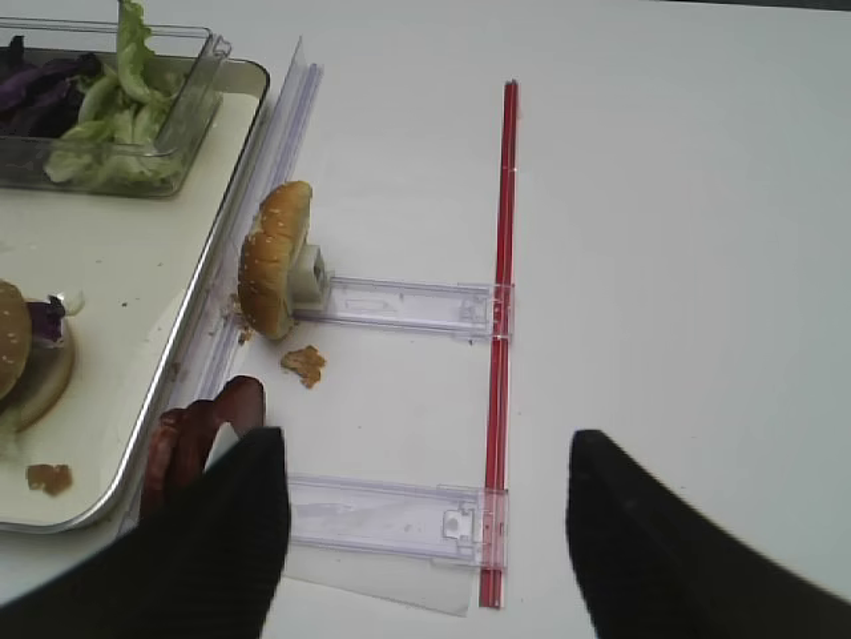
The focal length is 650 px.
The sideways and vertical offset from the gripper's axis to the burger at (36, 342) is 20.7 centimeters left and 7.5 centimeters down.
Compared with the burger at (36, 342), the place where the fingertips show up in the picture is lower.
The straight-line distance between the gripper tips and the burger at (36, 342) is 30.9 centimeters.
